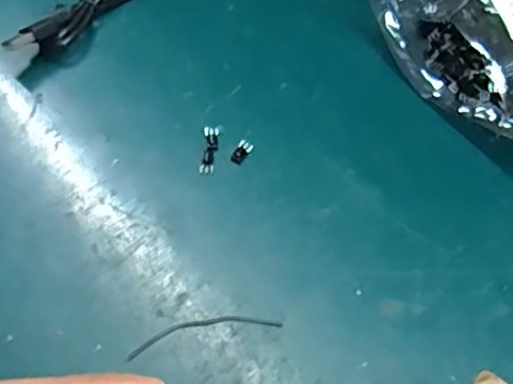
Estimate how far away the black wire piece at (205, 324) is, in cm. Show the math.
Edge pixels: (127, 356), (281, 322)
Physical span: about 6.4 cm
Apparent span = sqrt((281 - 127)^2 + (356 - 322)^2) = 158 px
Focal length: about 630 px
Distance from the camera = focal length * physical span / apparent span = 630 * 6.4 / 158 = 25.5 cm
